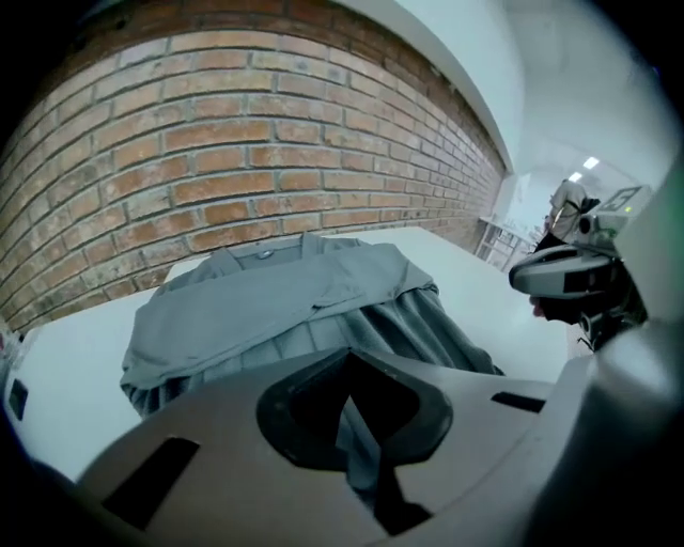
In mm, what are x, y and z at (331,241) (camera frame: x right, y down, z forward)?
(-33, -69, 371)

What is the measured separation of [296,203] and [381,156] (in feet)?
1.045

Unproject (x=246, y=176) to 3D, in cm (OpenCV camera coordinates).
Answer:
(-22.4, -21.4, 29.8)

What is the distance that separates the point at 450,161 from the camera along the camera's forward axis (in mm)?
661

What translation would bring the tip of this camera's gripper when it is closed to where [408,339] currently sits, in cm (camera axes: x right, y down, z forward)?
(6.4, 2.4, 5.9)

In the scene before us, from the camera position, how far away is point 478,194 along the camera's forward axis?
1.085 meters

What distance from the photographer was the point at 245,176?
0.975ft

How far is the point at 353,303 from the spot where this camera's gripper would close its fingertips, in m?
0.098

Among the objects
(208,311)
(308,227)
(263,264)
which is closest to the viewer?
(208,311)

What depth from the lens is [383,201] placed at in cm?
56.0

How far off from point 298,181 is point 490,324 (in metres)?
0.512

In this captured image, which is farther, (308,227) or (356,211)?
(356,211)

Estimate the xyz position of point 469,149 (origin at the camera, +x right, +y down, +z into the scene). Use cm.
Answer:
(76.6, -76.0, 70.2)

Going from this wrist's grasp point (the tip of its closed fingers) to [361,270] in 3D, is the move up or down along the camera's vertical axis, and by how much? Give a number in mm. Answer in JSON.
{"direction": "up", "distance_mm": 55}

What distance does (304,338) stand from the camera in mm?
170

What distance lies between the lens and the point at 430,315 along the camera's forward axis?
207 mm

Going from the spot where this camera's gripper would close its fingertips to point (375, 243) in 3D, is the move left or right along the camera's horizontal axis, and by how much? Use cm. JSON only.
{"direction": "right", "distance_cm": 7.3}

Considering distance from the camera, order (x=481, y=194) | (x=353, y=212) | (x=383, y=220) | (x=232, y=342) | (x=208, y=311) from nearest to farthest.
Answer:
(x=232, y=342) → (x=208, y=311) → (x=353, y=212) → (x=383, y=220) → (x=481, y=194)

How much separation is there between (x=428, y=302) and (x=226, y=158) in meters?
0.475

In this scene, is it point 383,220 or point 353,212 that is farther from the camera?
point 383,220

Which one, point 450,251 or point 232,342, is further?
point 450,251

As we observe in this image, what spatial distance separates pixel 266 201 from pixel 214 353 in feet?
1.149

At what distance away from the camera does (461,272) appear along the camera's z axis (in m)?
0.344

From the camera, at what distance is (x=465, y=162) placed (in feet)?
2.437

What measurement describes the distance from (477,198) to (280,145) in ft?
5.112

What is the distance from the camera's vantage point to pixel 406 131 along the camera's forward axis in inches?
17.55

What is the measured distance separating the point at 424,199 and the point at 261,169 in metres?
0.698
